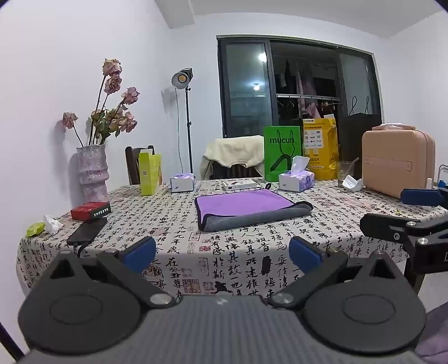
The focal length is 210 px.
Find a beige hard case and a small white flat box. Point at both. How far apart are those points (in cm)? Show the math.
Beige hard case: pixel (397, 162), depth: about 50.9 cm
Small white flat box: pixel (239, 184), depth: about 89.2 cm
Gap in the image plane: about 51.3 cm
Depth gap = 89.2 - 50.9 = 38.3 cm
Distance = sqrt(gap in the image plane^2 + depth gap^2) = sqrt(51.3^2 + 38.3^2) = 64.0 cm
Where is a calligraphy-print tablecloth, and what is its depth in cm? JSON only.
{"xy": [252, 257], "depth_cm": 37.3}
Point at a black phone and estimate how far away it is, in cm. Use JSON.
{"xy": [87, 231], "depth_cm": 44.4}
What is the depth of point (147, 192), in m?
0.860
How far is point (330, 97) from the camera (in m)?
3.052
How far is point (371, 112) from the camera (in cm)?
235.8
